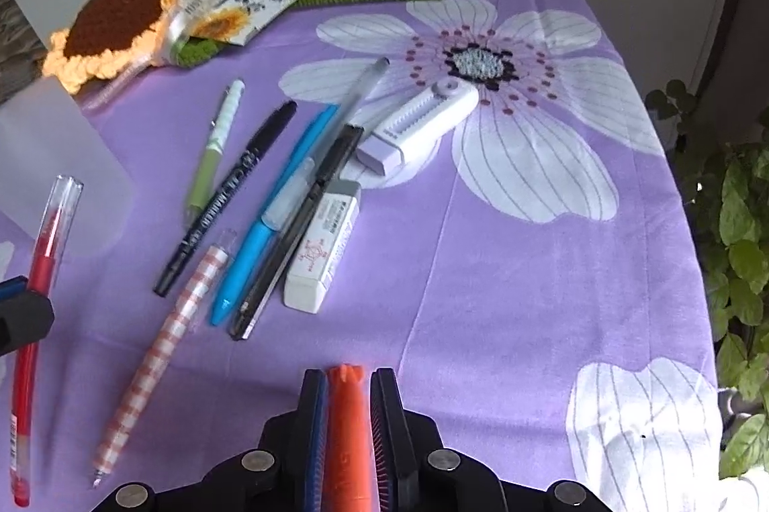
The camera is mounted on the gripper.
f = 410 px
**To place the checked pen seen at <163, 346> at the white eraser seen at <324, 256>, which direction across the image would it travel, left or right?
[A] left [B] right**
B

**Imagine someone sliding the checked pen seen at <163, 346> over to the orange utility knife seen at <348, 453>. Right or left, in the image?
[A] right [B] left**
A

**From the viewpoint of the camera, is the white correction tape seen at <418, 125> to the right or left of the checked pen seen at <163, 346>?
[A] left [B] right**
B

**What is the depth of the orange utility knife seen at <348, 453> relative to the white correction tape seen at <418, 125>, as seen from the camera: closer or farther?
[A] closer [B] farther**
A

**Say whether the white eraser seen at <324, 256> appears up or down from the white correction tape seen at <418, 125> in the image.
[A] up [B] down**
B

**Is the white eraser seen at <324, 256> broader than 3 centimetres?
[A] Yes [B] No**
B

